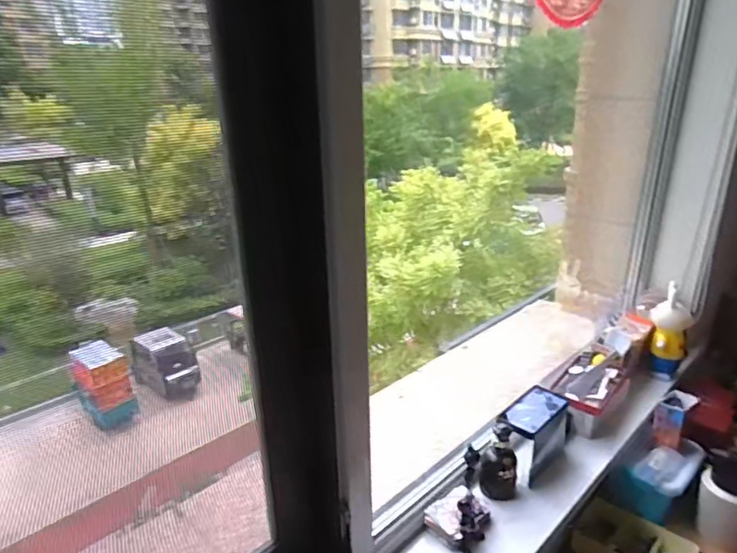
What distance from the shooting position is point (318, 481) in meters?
0.662

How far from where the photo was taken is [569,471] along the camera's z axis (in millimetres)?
910

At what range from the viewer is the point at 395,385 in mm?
1150

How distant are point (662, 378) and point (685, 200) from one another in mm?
422

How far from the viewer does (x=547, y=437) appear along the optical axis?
35.13 inches

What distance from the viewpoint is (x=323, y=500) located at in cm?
67.1

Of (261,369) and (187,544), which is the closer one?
(261,369)

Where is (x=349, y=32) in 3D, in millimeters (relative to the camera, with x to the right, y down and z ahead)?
(-16, -222, 494)

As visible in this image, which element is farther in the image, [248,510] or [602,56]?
[602,56]

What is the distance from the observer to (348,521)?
2.197 ft

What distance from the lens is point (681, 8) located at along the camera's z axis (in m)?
1.125

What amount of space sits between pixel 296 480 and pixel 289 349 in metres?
0.183

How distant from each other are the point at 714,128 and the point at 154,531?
53.75 inches

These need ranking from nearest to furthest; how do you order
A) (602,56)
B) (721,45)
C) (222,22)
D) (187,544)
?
(222,22) → (187,544) → (721,45) → (602,56)

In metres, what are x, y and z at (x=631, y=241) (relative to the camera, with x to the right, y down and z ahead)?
(0.668, -0.086, 1.308)

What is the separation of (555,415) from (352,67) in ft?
2.230

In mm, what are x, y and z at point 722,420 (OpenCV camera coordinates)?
(725, 296, 1033)

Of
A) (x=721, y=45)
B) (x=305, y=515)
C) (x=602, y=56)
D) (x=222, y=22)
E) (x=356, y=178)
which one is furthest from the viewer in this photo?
(x=602, y=56)

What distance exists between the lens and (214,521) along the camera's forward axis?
842 mm

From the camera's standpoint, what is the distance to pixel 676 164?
1.209 meters

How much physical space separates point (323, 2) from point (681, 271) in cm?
113.9

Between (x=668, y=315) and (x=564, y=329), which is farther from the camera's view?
(x=564, y=329)

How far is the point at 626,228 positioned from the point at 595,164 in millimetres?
182
